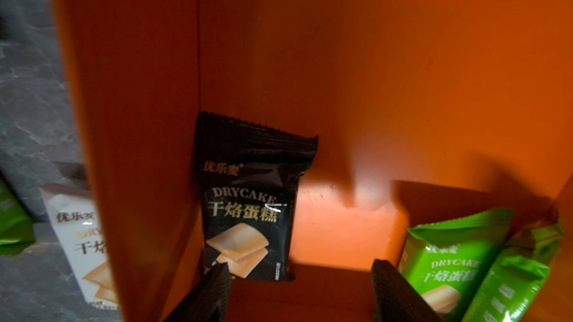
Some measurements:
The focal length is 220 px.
(1) The black packet located at (253, 160): lateral and vertical shift needed to align the TCP? A rough figure will do. Spell it out.
Solution: left two centimetres, up four centimetres
(2) Report the distance the black packet located at (253, 160) lies ahead of the fingertips along the gripper's heading. A rough figure will do. Spell it out.
Solution: two centimetres
(3) whats the distance gripper tips -> the white packet located at (70, 204)
A rough figure will do. Spell it out.
Solution: eleven centimetres
